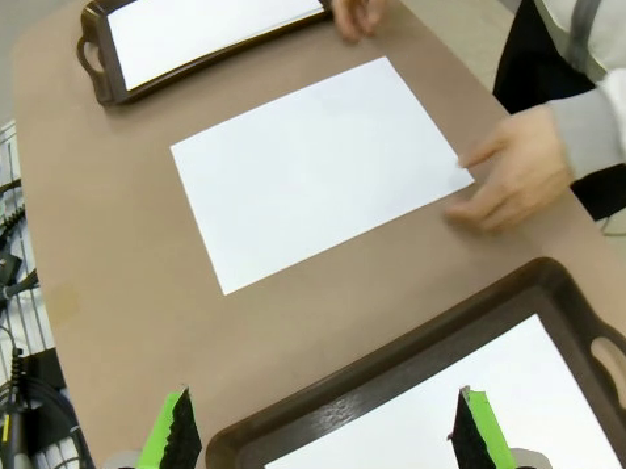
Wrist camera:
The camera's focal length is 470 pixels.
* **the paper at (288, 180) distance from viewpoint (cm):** 51.9
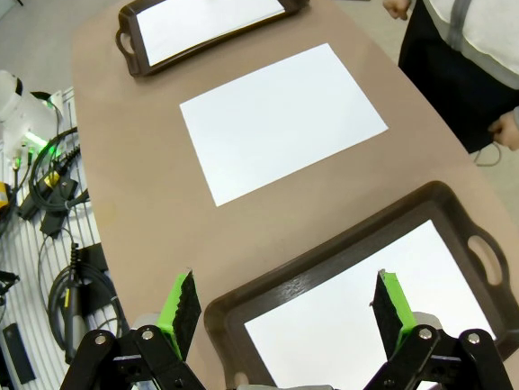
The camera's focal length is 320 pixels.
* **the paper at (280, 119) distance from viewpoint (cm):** 52.2
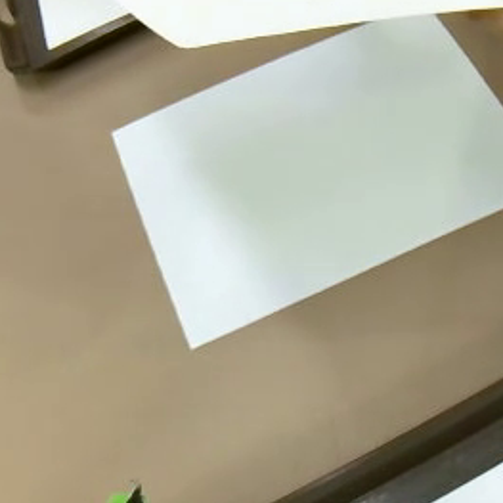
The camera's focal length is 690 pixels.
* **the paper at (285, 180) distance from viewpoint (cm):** 51.8
